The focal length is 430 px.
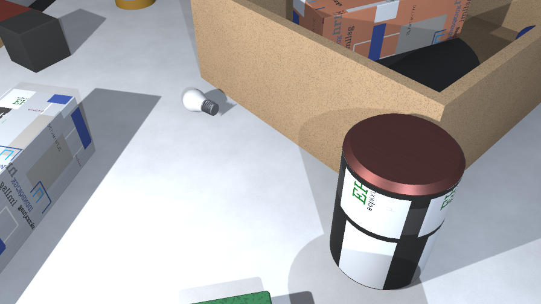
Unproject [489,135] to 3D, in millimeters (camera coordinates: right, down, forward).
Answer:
(202, -15, 398)

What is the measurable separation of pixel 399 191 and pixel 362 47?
10.98 inches

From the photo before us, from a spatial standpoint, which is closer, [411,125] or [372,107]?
[411,125]

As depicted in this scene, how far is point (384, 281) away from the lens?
30.2 cm

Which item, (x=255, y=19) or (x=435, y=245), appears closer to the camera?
(x=435, y=245)

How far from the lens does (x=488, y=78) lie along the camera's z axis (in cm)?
31.1

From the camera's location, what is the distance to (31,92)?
389 millimetres

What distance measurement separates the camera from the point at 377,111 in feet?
1.072

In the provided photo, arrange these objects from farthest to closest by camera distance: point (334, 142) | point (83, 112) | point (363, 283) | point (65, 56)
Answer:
point (65, 56) → point (83, 112) → point (334, 142) → point (363, 283)

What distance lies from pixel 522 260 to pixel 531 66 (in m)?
0.167

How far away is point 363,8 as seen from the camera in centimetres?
44.8

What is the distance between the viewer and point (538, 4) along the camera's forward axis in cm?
56.3

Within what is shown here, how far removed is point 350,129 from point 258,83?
17.5 centimetres

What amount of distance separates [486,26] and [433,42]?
0.476ft

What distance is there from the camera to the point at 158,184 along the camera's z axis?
0.395 metres

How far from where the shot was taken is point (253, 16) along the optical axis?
389mm

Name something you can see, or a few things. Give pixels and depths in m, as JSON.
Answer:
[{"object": "bulb", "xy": [199, 102], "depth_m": 0.457}, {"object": "can", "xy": [392, 198], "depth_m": 0.246}, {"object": "block", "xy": [34, 40], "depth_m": 0.519}]

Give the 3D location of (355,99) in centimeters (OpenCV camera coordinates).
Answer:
(6.7, -4.1, 33.9)
